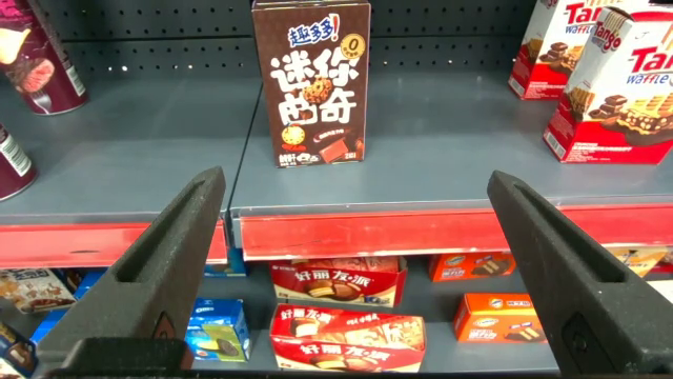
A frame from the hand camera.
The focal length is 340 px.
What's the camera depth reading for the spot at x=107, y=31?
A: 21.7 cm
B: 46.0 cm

B

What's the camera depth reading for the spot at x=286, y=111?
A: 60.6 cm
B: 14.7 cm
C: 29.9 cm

C

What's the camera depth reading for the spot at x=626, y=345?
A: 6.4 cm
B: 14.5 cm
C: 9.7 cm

A

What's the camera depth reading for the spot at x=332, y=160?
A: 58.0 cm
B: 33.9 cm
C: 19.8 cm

B

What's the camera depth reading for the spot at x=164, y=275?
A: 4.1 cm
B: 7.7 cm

B

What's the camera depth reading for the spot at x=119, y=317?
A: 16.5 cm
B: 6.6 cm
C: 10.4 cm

B

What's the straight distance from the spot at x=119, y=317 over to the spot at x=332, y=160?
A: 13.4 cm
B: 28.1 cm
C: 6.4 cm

B

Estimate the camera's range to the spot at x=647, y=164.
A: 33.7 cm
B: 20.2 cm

A

